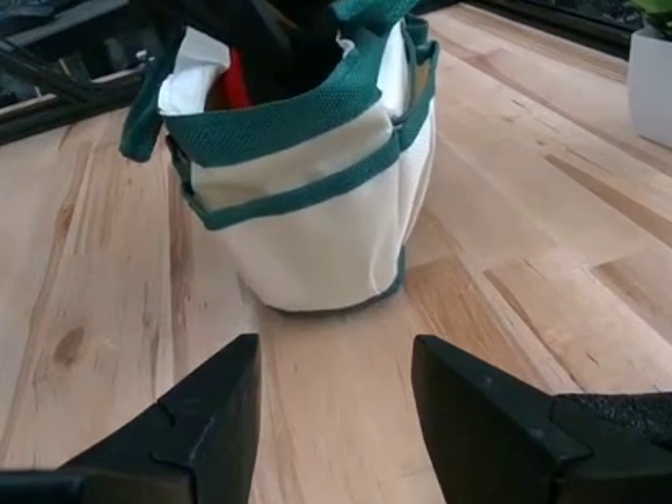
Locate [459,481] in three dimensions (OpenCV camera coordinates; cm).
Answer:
(2.0, 3.7, 8.5)

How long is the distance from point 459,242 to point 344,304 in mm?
93

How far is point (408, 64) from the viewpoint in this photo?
24.4 cm

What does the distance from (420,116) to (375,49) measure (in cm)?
3.7

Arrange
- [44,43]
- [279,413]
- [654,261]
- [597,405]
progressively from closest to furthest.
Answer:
1. [597,405]
2. [279,413]
3. [654,261]
4. [44,43]

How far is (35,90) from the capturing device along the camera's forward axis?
2.553 feet

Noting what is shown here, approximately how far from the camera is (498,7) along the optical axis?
0.668 m

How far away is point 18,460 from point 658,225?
1.177 ft

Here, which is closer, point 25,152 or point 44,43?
point 25,152

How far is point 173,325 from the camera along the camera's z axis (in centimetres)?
31.1

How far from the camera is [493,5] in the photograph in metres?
0.680

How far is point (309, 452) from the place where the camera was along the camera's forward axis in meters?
0.226

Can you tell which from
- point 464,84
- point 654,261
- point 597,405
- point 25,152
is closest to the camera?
point 597,405

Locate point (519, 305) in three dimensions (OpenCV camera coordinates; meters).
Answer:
(0.091, 0.027, 0.272)

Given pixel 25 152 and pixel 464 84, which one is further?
pixel 25 152

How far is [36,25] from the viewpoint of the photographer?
976 mm

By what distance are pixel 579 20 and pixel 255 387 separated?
22.91 inches

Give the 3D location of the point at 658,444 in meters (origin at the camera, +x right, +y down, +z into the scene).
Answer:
(0.112, 0.067, 0.190)

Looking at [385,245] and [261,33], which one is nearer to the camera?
[261,33]

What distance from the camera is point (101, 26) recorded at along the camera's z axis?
1014 millimetres

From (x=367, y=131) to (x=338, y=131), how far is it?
12 millimetres

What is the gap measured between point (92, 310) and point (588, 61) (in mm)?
465

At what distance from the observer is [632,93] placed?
36.4 centimetres
